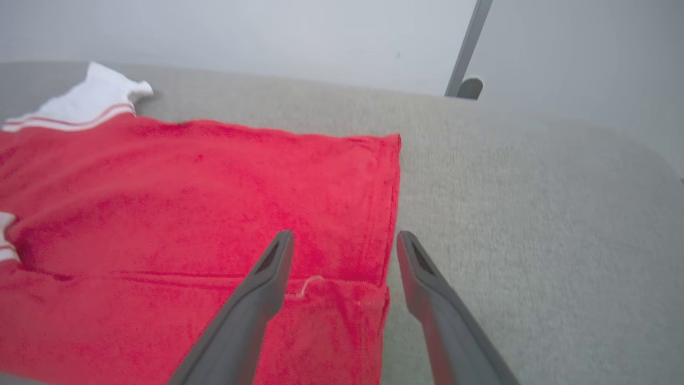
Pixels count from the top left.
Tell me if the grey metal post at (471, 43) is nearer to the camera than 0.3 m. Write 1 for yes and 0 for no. 0
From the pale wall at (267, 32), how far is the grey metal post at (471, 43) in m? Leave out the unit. 0.356
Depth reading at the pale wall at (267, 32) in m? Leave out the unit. 0.467
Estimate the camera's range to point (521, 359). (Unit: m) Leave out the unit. 0.164
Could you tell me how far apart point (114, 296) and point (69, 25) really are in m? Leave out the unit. 0.675
